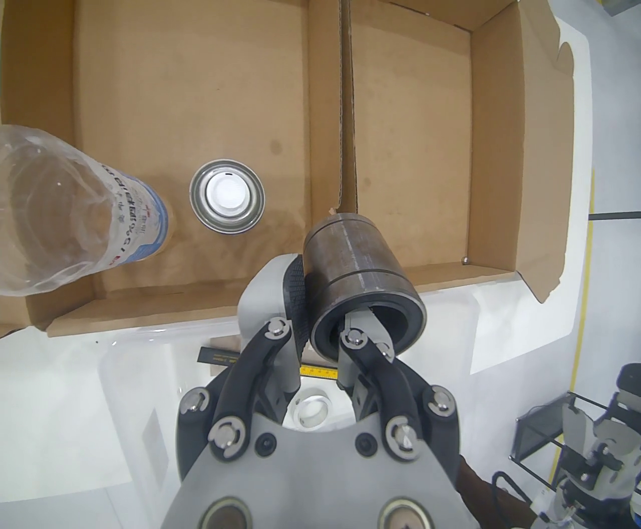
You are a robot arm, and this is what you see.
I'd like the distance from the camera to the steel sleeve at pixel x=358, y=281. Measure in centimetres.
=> 10.4 cm
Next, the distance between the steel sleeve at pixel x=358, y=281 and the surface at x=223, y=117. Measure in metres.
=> 0.211 m
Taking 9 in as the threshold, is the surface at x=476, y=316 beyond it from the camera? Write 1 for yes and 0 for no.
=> 1
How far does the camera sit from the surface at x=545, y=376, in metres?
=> 1.713 m
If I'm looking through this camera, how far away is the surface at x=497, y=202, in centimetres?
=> 28.9 cm
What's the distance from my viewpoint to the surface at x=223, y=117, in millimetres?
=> 214 mm
